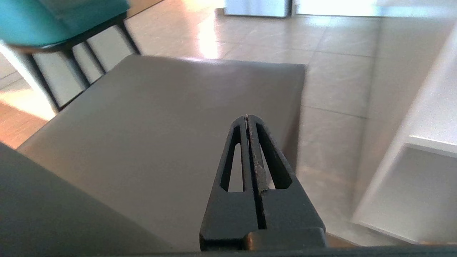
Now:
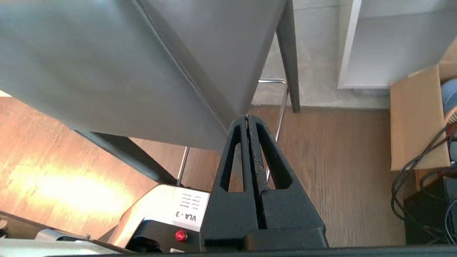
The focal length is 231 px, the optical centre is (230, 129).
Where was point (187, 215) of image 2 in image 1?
out of view
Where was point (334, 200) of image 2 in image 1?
out of view
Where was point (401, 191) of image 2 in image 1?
out of view
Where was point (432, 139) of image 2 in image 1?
out of view
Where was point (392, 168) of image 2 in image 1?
out of view
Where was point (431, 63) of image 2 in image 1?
out of view
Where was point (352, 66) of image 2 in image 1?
[373, 200]
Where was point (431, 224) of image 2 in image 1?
out of view
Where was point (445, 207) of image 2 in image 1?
out of view
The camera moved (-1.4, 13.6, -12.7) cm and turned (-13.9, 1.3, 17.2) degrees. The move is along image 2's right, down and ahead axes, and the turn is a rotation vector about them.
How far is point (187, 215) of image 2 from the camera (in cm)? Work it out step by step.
In image 1: out of view, so can't triangulate
Depth by eye ≈ 58.6 cm
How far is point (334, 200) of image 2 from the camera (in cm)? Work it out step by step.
In image 1: out of view, so can't triangulate
Depth by eye ≈ 75.5 cm
